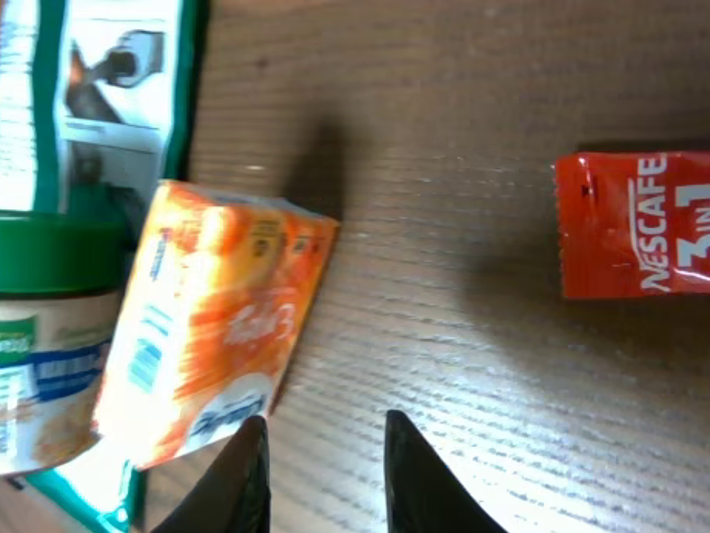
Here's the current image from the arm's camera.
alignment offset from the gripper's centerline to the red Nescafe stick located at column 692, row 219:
7.5cm to the right; 4.0cm up
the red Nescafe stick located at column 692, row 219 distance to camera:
9.9cm
